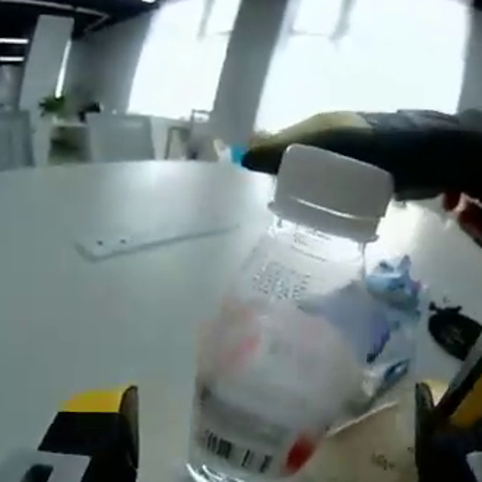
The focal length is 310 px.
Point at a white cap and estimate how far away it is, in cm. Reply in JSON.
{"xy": [333, 193], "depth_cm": 7.5}
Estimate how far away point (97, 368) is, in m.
0.199
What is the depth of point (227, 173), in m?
1.065
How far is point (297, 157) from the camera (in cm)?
7.8
